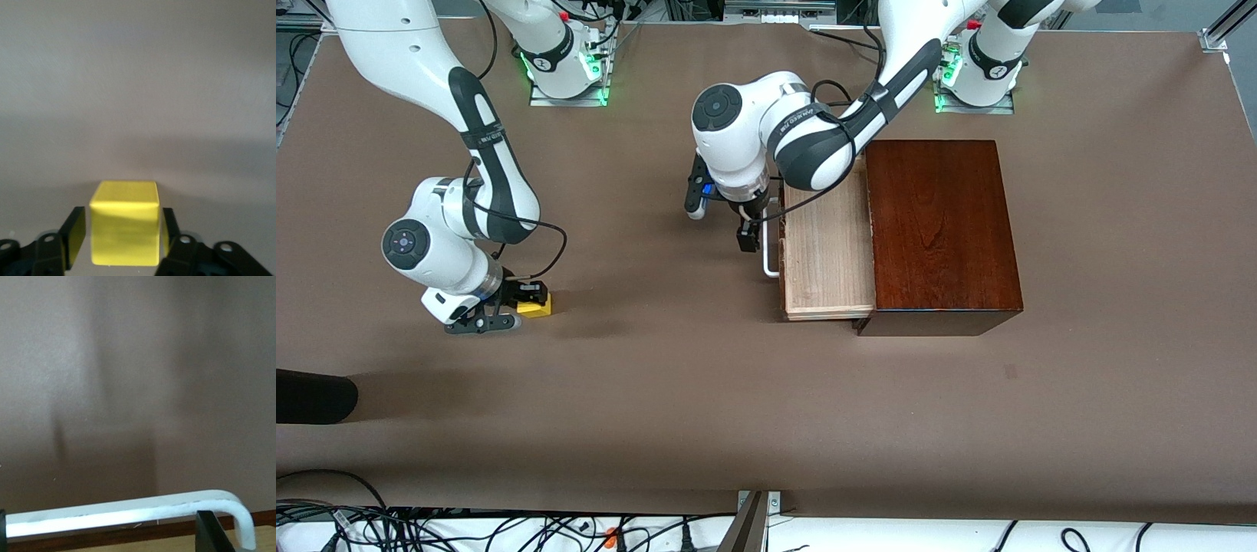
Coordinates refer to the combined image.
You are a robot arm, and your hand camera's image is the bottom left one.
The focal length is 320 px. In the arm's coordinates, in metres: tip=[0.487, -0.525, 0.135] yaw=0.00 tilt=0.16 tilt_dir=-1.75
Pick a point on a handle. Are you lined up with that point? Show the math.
Handle: pixel (103, 514)
Going straight down, the gripper lands at: (101, 516)
Gap right in the picture ≈ 0.000 m
Gap up in the picture ≈ 0.001 m
Picture right, in the arm's axes = (cos(yaw), sin(yaw)) = (cos(0.00), sin(0.00)) = (1.000, 0.000)
Picture up, in the arm's axes = (-sin(yaw), cos(yaw)) = (0.000, 1.000)
Move = gap right × picture right + gap up × picture up = 0.000 × (1.000, 0.000) + 0.001 × (0.000, 1.000) = (0.000, 0.001) m
New position = tip + move = (0.487, -0.525) + (0.000, 0.001) = (0.487, -0.524) m
Distance to move = √(0.000² + 0.001²) = 0.001 m
Lined up (within 0.02 m)? 0.001 < 0.02, so yes
